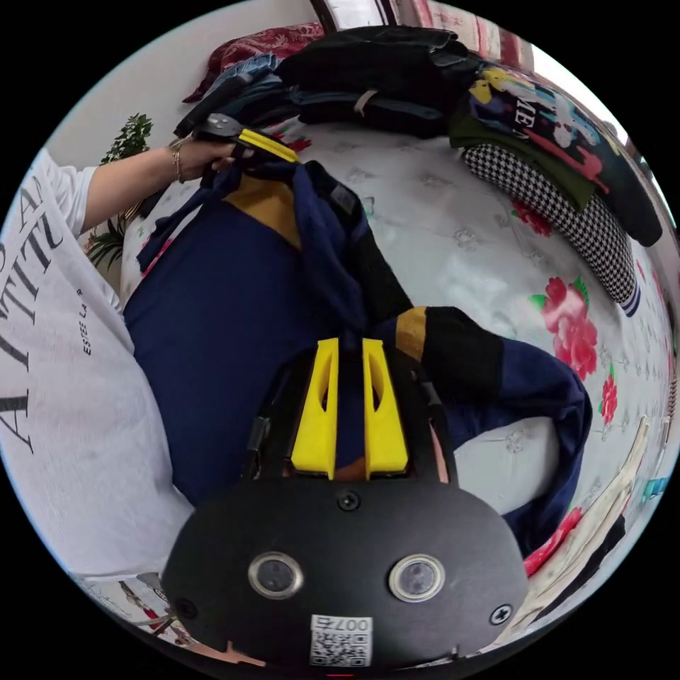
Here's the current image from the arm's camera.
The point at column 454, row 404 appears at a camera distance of 14 cm.
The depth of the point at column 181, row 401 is 19 cm.
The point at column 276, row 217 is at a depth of 21 cm.
